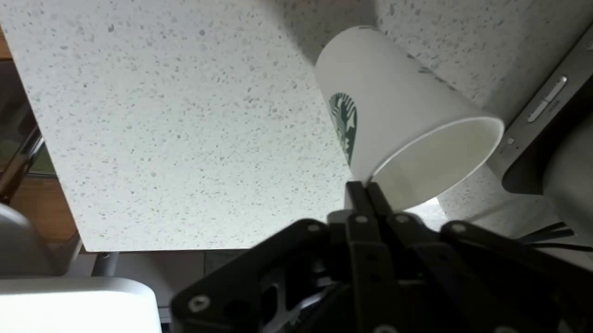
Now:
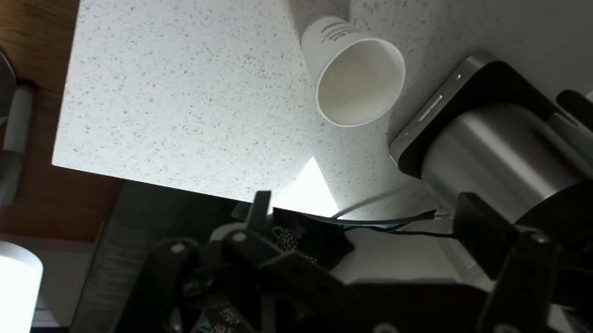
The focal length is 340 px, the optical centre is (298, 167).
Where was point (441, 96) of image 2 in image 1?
[564, 79]
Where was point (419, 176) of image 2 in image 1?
[540, 192]
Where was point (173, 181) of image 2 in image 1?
[214, 244]
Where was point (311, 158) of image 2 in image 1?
hidden
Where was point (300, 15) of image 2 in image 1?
[304, 26]
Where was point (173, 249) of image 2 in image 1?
on the gripper
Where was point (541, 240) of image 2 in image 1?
on the gripper
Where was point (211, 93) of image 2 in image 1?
[219, 151]
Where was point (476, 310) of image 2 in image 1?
on the gripper
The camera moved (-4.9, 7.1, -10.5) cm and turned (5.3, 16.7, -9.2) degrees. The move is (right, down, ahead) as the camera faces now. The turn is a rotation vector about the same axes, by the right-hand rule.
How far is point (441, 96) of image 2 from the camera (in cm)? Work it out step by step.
Same point in image 1: (564, 79)
Lens distortion: small
Corrected for the turn = (564, 79) rotated by (-5.3, -16.7, 9.2) degrees = (435, 152)
Parallax in y = 152 - 96 = 56 px
Pixels from centre = 152 - 167 = -15 px
Depth = (focal length * move down - pixels from centre * move ahead) / parallax = (340 * 7.1 - (-15) * (-10.5)) / 56 = (2414 - 157.5) / 56 = 2256.5 / 56 = 40.3 cm
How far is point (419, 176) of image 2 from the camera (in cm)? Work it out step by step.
Same point in image 1: (540, 192)
Lens distortion: small
Corrected for the turn = (540, 192) rotated by (-5.3, -16.7, 9.2) degrees = (408, 245)
Parallax in y = 245 - 176 = 69 px
Pixels from centre = 245 - 167 = 78 px
Depth = (focal length * move down - pixels from centre * move ahead) / parallax = (340 * 7.1 - 78 * (-10.5)) / 69 = (2414 - (-819)) / 69 = 3233 / 69 = 46.9 cm
